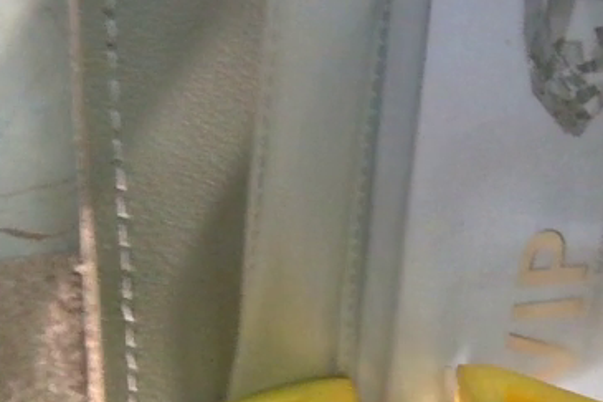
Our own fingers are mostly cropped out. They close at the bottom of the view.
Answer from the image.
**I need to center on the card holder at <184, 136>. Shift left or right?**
Left

